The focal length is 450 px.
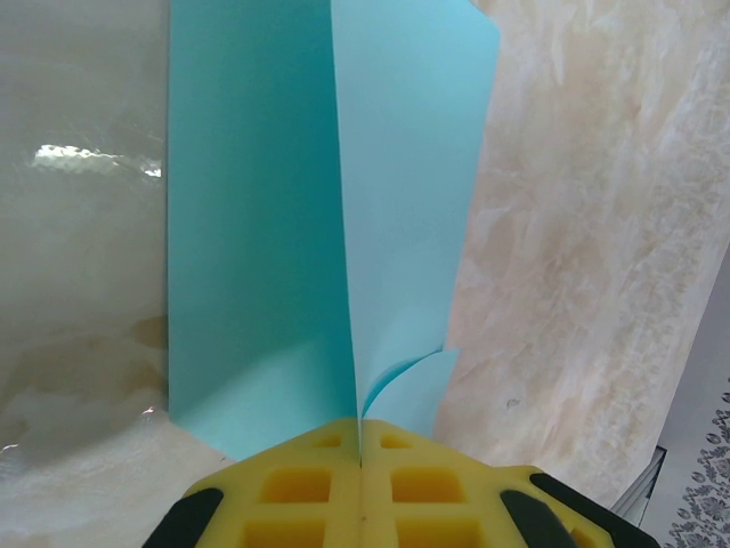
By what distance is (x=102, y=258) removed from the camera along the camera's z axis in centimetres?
7.9

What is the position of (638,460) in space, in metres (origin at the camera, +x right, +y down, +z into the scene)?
(0.317, 0.206, 0.501)

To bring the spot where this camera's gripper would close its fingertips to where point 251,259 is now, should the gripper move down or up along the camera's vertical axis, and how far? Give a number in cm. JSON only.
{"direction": "up", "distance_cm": 3.8}

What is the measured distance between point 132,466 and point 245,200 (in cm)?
6.1

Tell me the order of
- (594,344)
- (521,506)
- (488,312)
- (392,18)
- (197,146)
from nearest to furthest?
(521,506) → (197,146) → (392,18) → (488,312) → (594,344)

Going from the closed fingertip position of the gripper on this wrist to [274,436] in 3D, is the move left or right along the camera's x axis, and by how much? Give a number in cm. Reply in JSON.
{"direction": "left", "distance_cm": 2.2}

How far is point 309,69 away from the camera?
94 millimetres

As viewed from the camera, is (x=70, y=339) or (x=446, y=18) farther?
(x=446, y=18)

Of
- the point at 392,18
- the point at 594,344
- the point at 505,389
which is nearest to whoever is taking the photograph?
the point at 392,18

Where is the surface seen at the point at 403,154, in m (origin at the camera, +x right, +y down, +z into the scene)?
(0.012, -0.032, 0.118)

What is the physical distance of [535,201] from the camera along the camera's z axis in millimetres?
175

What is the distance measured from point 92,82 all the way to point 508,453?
236mm

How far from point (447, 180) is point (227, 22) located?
0.249ft

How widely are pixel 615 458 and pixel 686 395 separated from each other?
0.265 m

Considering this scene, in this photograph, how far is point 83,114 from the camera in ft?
0.232

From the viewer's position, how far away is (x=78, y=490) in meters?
0.088

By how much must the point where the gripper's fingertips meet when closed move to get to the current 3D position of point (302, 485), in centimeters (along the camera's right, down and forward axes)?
(-1.0, -0.1, -2.2)

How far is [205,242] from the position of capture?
8.9cm

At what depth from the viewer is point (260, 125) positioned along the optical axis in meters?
0.090

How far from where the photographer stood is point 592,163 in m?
0.200

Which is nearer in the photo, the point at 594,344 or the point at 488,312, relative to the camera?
the point at 488,312

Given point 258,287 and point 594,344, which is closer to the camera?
point 258,287

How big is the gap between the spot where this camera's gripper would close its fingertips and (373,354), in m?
0.042

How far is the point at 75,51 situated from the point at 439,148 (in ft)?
0.294

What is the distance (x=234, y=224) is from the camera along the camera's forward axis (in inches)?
3.63

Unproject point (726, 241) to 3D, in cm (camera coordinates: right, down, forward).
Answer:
(39.5, -3.9, 47.5)
